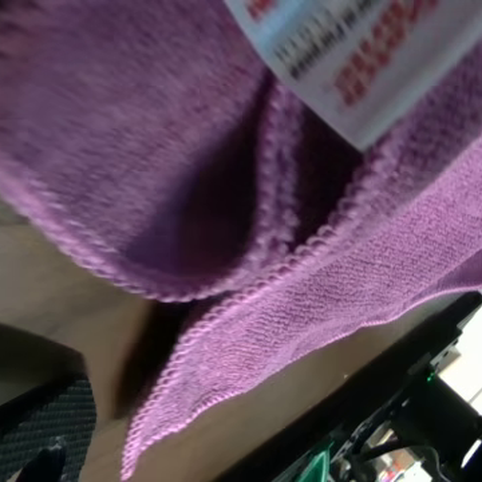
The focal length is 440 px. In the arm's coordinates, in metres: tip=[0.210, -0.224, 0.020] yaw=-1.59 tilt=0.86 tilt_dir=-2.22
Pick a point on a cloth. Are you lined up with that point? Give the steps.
Cloth: pixel (111, 109)
Where the gripper would land if lowered straight down: (216, 322)
Gap right in the picture ≈ -0.004 m
Gap up in the picture ≈ 0.061 m
Picture right, in the arm's axes = (cos(yaw), sin(yaw)) = (cos(-1.59), sin(-1.59)) = (-0.019, -1.000)
Picture up, in the arm's axes = (-sin(yaw), cos(yaw)) = (1.000, -0.019)
Move = gap right × picture right + gap up × picture up = -0.004 × (-0.019, -1.000) + 0.061 × (1.000, -0.019) = (0.061, 0.003) m
New position = tip + move = (0.210, -0.224) + (0.061, 0.003) = (0.271, -0.221) m
Length of the move = √(0.061² + 0.003²) = 0.061 m
Lined up (within 0.02 m)? 0.061 ≥ 0.02, so no
